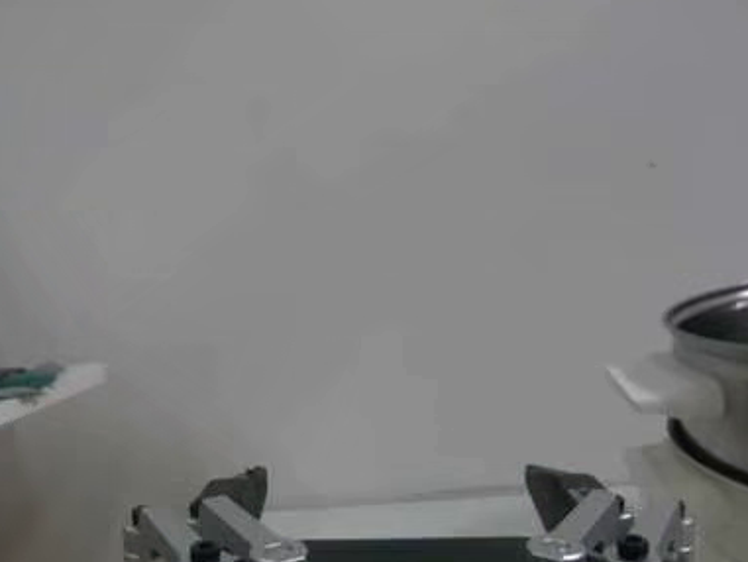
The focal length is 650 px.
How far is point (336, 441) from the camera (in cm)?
74.0
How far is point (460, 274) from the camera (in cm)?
67.9
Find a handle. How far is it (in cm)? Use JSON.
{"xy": [666, 390], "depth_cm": 35.0}
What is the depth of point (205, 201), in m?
0.711
